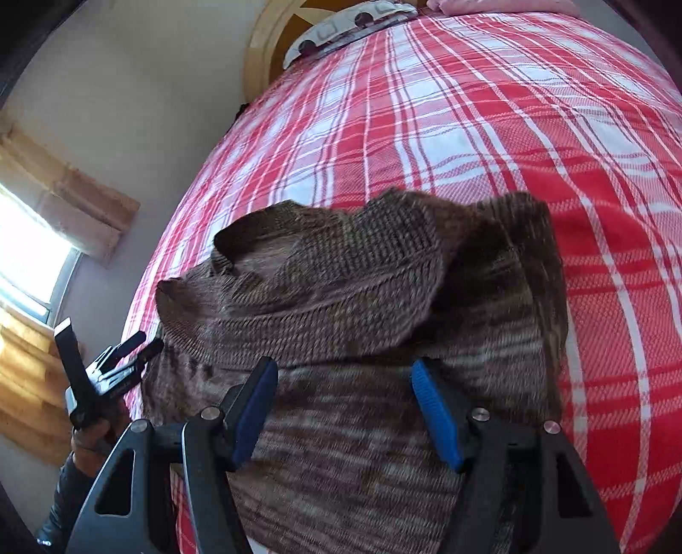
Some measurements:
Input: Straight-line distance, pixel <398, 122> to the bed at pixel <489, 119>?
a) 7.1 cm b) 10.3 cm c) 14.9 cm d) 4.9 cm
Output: b
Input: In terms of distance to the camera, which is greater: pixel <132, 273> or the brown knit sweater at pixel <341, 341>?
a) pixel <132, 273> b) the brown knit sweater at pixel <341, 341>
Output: a
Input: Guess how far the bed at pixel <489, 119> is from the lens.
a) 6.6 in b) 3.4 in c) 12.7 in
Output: a
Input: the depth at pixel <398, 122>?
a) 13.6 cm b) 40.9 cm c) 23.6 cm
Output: c
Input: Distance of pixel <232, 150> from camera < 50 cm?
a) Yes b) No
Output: b
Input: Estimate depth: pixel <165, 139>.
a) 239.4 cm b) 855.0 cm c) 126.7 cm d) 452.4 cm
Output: c
